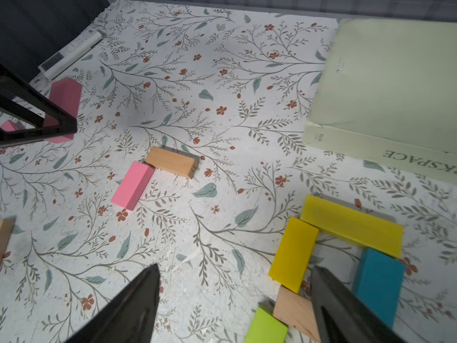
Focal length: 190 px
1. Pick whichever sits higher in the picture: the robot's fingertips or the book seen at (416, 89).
The book seen at (416, 89).
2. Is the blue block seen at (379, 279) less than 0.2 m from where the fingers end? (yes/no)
Yes.
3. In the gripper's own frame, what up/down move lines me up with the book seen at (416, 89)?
0.067 m up.
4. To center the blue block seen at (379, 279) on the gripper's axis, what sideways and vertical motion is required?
0.124 m to the right, 0.069 m down.
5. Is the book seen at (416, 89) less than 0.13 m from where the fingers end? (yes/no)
No.
